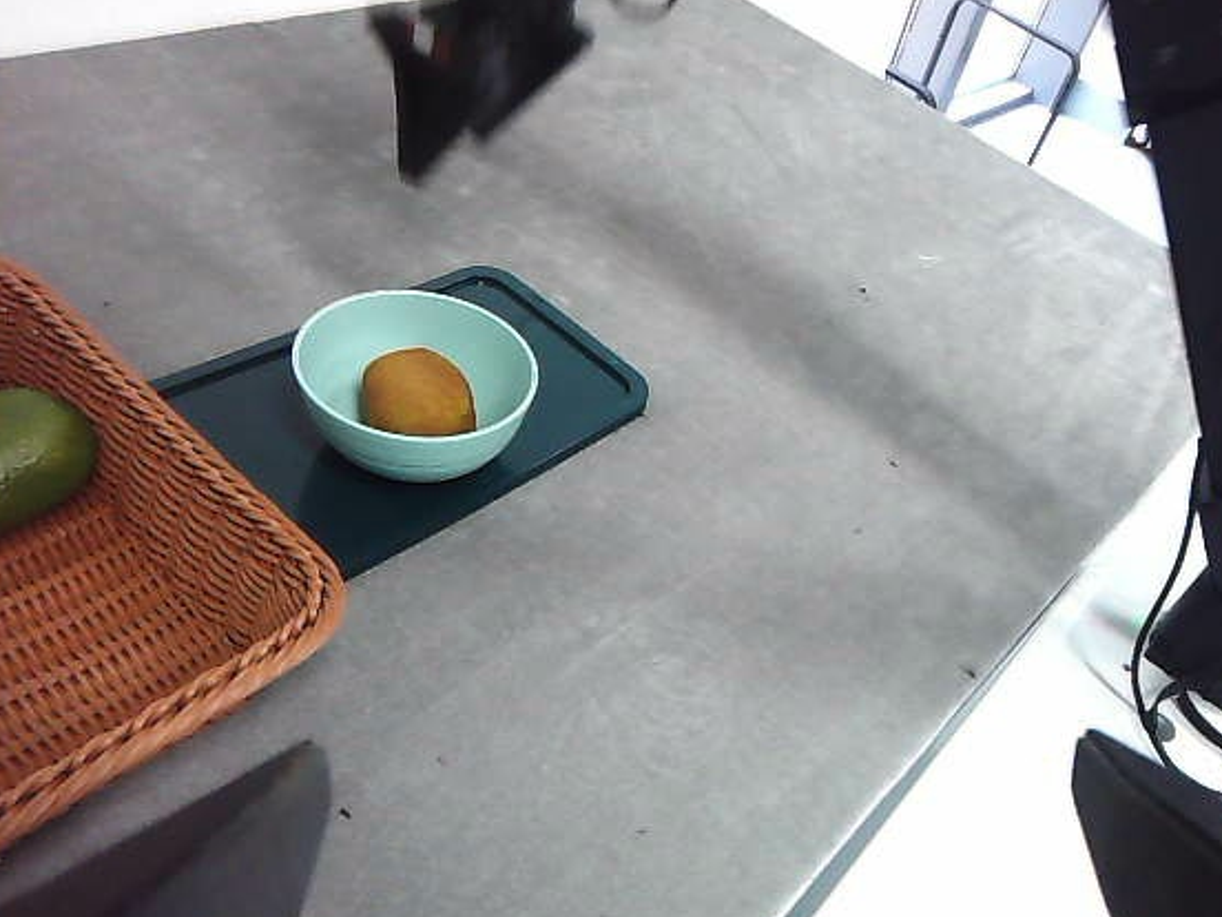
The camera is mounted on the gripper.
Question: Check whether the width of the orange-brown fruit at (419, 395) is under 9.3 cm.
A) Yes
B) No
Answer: A

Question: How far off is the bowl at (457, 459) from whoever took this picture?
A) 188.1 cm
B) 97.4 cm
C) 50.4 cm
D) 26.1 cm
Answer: C

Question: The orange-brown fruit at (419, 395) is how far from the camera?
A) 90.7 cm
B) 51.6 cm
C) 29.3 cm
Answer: B

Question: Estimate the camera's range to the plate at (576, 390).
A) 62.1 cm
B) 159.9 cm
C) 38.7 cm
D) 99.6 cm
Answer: A

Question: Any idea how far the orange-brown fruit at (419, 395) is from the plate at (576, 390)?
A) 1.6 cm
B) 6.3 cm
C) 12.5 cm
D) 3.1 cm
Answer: C

